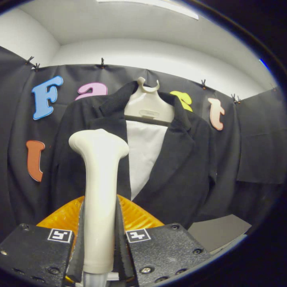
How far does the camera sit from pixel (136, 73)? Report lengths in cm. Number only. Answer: 82.4
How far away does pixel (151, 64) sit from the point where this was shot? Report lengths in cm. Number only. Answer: 91.2
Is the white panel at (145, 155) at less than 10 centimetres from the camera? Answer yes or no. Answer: No.
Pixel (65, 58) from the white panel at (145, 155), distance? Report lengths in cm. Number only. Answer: 167.3
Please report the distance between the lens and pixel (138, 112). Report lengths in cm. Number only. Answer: 30.0
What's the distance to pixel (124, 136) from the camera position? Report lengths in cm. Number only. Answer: 26.5
